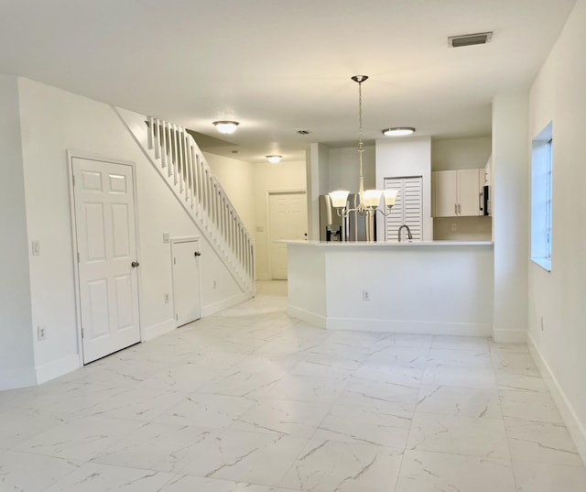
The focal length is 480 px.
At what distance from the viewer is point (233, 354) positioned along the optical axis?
467 cm

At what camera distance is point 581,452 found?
2.50 m

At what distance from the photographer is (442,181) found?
734 cm

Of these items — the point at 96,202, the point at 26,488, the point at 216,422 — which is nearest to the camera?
the point at 26,488

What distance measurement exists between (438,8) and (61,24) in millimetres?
2178

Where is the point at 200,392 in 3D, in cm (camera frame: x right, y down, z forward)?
(-70, 111, 364)

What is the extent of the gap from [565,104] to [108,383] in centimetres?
389

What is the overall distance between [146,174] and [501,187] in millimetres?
3712

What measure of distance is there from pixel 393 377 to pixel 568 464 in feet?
5.04

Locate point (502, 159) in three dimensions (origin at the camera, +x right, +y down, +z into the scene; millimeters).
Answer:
(2050, -843, 4711)

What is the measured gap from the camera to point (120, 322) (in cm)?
489

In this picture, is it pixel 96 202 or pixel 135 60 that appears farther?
pixel 96 202

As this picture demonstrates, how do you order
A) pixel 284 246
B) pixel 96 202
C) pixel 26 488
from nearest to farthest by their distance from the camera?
pixel 26 488 < pixel 96 202 < pixel 284 246

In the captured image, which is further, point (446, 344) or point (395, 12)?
point (446, 344)

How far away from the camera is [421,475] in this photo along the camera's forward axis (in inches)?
93.6

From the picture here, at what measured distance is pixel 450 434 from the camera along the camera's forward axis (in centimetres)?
281

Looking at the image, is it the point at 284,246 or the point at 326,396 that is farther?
the point at 284,246

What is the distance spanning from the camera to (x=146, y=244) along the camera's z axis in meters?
5.30

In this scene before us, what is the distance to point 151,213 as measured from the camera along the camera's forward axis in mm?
5383

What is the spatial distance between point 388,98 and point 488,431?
10.5 feet

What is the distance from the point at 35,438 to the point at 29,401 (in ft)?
2.31

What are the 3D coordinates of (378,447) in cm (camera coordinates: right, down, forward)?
(48, 112, 269)

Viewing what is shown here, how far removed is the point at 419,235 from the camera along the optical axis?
287 inches
